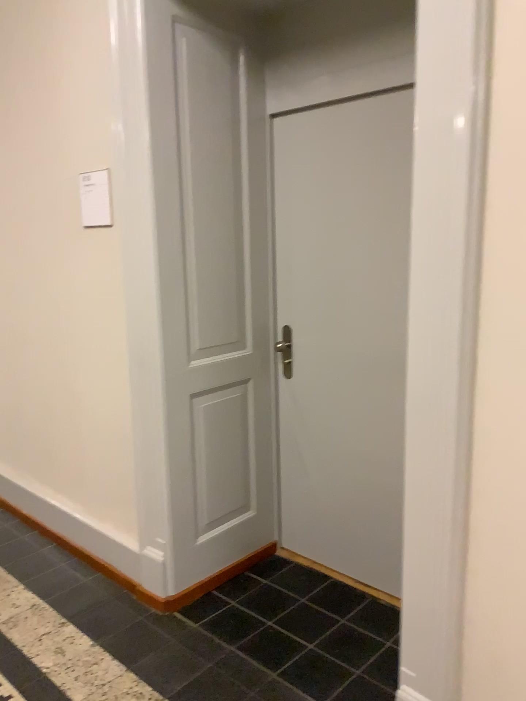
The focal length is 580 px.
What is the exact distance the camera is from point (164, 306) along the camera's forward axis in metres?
2.15

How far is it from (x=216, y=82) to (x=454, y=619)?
6.58 feet

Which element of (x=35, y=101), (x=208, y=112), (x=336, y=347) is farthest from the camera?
(x=35, y=101)

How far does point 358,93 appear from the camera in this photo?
2.15 m

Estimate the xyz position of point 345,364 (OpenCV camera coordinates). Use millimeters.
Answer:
(344, 89, 2402)

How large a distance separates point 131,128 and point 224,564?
6.05 ft

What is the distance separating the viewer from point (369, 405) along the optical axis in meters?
2.35

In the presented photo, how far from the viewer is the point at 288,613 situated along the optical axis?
2283 mm

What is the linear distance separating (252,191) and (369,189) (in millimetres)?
520

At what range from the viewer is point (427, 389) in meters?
1.39

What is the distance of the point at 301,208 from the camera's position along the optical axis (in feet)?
8.01

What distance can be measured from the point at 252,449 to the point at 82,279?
3.45ft

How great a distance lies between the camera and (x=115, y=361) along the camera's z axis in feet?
7.87

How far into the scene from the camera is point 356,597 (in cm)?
238

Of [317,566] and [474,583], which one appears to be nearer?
[474,583]

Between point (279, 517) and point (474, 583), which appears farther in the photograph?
point (279, 517)

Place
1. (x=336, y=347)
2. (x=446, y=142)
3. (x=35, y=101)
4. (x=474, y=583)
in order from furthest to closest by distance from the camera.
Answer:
(x=35, y=101), (x=336, y=347), (x=474, y=583), (x=446, y=142)

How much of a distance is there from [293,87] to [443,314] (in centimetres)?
142

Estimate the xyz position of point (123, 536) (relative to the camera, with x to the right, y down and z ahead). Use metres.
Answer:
(-0.61, 0.85, 2.55)

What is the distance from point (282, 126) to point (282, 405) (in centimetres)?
122

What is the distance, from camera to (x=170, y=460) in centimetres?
229

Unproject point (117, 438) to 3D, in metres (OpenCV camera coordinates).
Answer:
(-0.61, 0.40, 2.46)

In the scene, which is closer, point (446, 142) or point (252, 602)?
point (446, 142)
